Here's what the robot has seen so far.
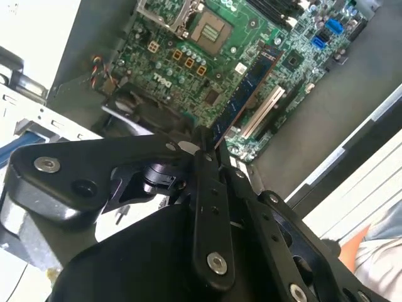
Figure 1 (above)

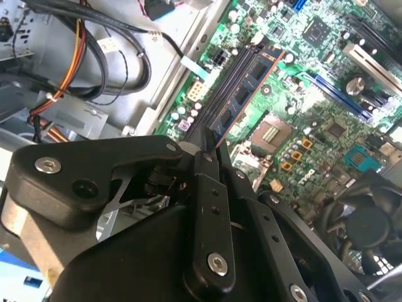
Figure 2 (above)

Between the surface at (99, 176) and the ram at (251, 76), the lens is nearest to the surface at (99, 176).
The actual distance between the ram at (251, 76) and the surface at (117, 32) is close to 15.4 cm.
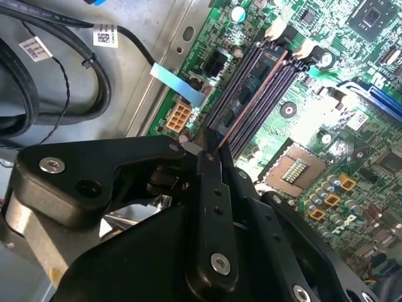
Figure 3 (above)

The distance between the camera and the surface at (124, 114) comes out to 18.6 cm.
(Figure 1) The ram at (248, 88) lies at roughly 13.9 cm from the camera.
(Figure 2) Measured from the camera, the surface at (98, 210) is 6.6 cm away.
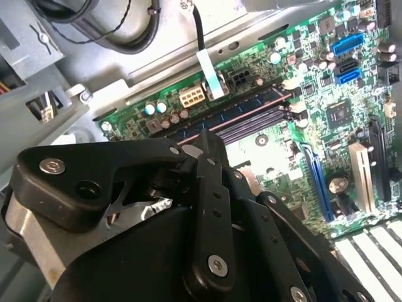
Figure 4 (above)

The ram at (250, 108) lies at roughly 18.2 cm from the camera.
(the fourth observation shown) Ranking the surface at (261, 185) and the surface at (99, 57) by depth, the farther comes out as the surface at (261, 185).
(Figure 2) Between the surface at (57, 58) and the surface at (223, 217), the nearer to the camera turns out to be the surface at (223, 217).
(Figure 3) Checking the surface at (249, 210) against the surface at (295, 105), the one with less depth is the surface at (249, 210).
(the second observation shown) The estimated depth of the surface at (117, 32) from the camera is 23.0 cm.
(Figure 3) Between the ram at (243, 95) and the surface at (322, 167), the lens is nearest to the ram at (243, 95).
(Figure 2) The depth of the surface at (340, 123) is 29.8 cm.
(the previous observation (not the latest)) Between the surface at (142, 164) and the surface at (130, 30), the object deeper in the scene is the surface at (130, 30).
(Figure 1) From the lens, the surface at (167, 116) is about 27.8 cm away.
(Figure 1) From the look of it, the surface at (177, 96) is 34.7 cm from the camera.
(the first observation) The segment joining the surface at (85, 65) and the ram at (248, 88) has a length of 18.7 cm.
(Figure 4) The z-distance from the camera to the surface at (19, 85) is 18.5 cm.
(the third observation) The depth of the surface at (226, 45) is 15.3 cm.
